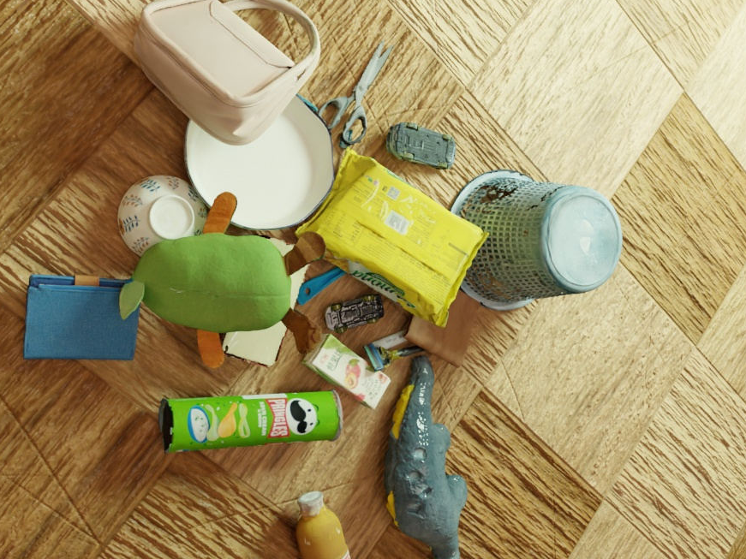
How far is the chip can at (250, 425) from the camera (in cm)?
104.9
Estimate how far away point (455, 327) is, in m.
1.18
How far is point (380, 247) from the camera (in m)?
1.06
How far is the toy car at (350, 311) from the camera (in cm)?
113.0
